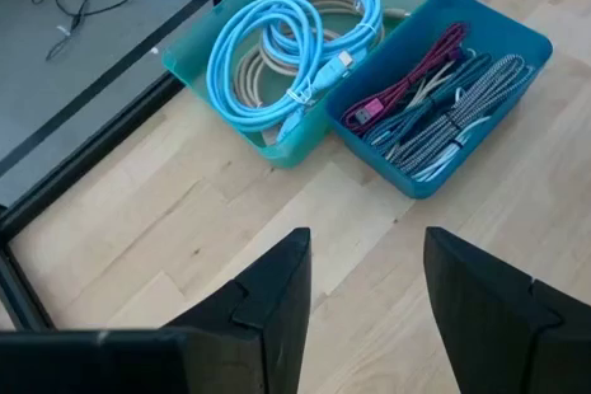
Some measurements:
Suppose the blue bin @ (500, 37) gets nudged to the left in the picture; would it end up more centred?
Yes.
If the blue bin @ (500, 37) slid sideways at a constant speed, which way, left or right, would get it out of the photo later?
Left.
